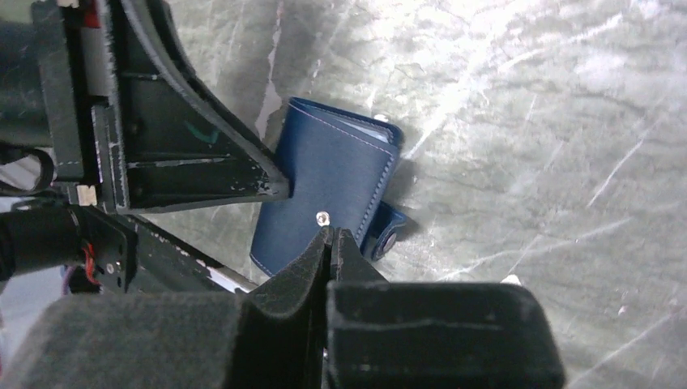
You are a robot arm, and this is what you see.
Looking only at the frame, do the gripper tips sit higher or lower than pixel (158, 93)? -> lower
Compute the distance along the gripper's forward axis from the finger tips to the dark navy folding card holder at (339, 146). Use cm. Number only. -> 5.5
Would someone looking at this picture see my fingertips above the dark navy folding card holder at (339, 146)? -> no
